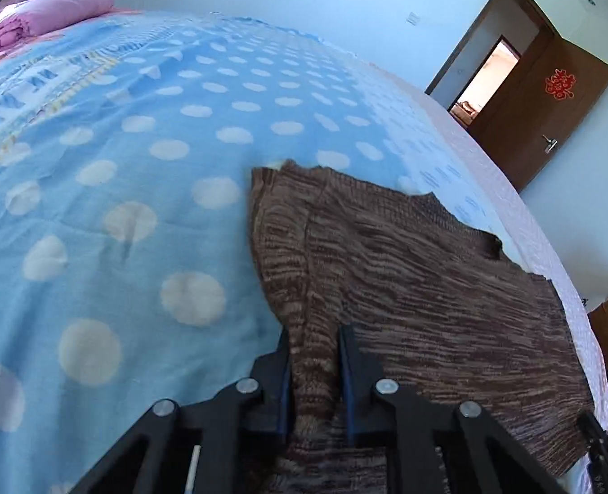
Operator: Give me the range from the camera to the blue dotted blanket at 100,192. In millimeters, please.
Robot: 131
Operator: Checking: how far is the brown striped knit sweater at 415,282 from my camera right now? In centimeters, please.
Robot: 15.5
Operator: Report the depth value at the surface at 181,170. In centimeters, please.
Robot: 16.5
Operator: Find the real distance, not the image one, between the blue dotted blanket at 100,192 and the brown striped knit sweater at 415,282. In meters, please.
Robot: 0.199
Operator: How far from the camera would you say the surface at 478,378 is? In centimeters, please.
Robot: 12.7
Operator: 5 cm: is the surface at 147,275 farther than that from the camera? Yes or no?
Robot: yes
